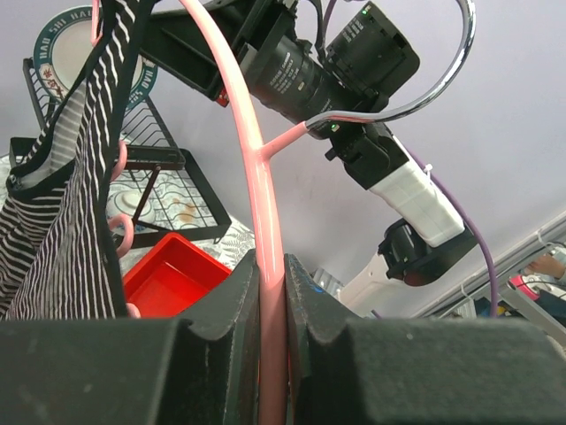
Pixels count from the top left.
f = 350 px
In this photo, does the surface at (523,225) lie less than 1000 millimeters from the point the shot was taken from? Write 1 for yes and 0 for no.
1
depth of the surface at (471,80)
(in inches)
26.1 inches
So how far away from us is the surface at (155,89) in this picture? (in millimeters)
935 millimeters
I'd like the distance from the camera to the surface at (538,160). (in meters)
0.689 meters
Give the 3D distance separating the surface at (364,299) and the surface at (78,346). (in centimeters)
60.4 centimeters
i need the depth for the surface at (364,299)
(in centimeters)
59.6 centimeters
